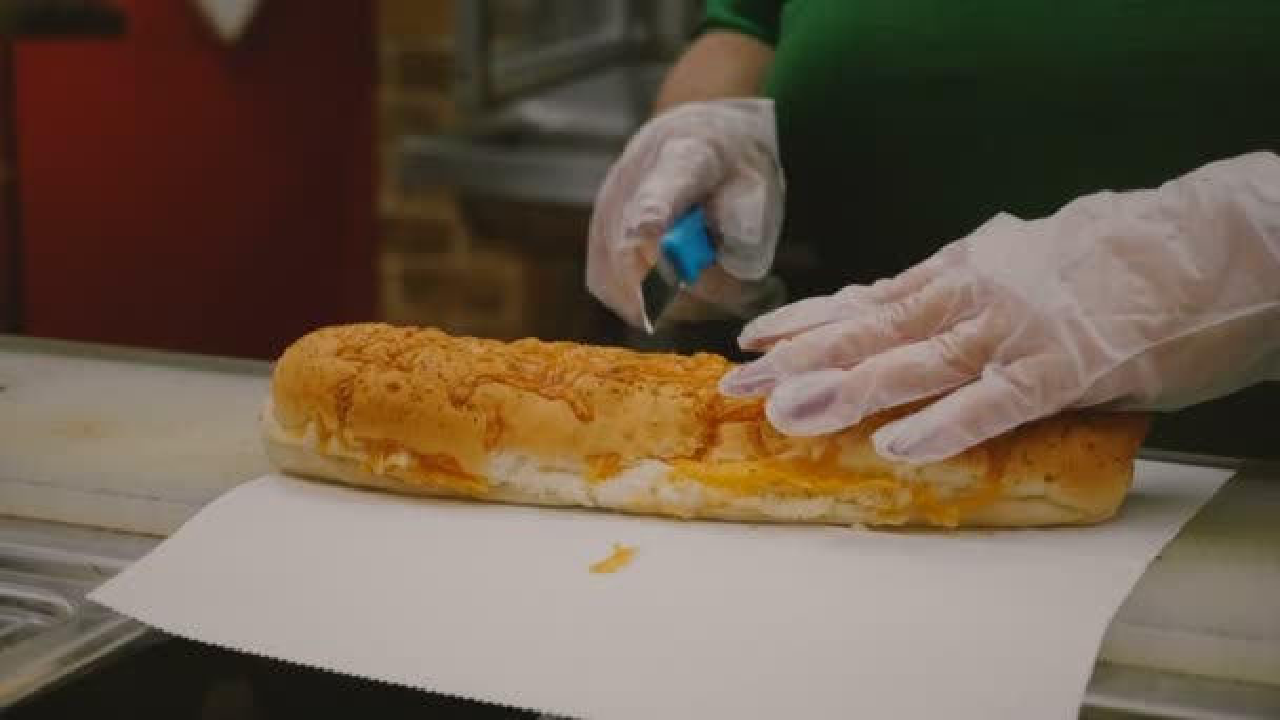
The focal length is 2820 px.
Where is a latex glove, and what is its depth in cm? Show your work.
Location: (683, 182)
Endpoints: (630, 323), (752, 100)
Apparent size = sqrt((752 - 630)^2 + (323 - 100)^2) = 254 px
Physical size: about 10.6 cm
Distance = focal length * physical size / apparent size = 2820 * 10.6 / 254 = 117.7 cm
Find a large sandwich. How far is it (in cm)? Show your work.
Location: (647, 438)
Endpoints: (274, 401), (1127, 489)
Apparent size = sqrt((1127 - 274)^2 + (489 - 401)^2) = 858 px
Physical size: about 30.1 cm
Distance = focal length * physical size / apparent size = 2820 * 30.1 / 858 = 98.9 cm
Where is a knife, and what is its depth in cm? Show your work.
Location: (676, 264)
Endpoints: (645, 329), (704, 211)
Apparent size = sqrt((704 - 645)^2 + (329 - 211)^2) = 132 px
Physical size: about 5.1 cm
Distance = focal length * physical size / apparent size = 2820 * 5.1 / 132 = 109.0 cm
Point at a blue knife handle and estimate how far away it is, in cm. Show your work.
Location: (689, 245)
Endpoints: (687, 283), (693, 207)
Apparent size = sqrt((693 - 687)^2 + (283 - 207)^2) = 76 px
Physical size: about 3.0 cm
Distance = focal length * physical size / apparent size = 2820 * 3.0 / 76 = 111.3 cm
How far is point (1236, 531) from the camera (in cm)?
96.9
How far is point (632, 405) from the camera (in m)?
0.996
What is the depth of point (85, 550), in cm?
96.3
